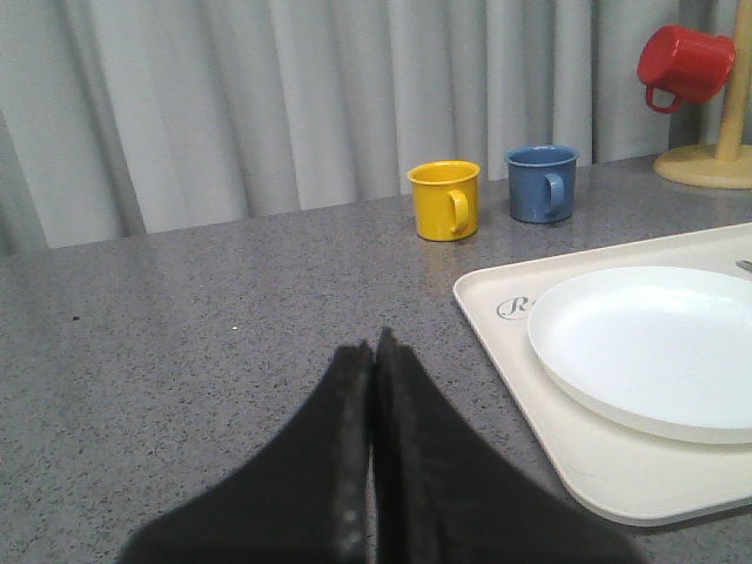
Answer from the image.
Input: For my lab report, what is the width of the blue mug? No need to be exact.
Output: 7 cm.
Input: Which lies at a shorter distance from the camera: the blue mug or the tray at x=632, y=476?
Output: The tray.
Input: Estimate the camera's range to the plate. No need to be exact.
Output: 41 cm.
